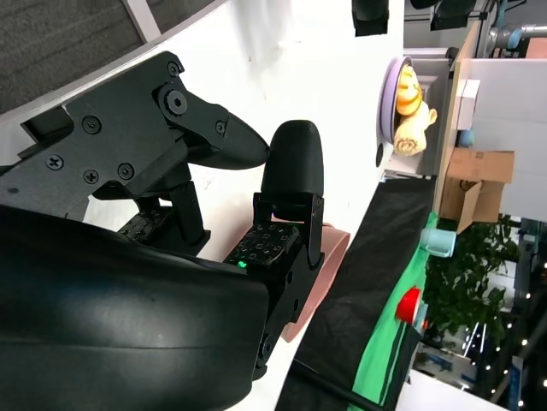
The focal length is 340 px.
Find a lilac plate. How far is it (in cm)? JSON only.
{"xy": [390, 119], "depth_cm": 65.5}
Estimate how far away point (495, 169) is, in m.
1.783
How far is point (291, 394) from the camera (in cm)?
77.9
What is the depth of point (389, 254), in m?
0.920
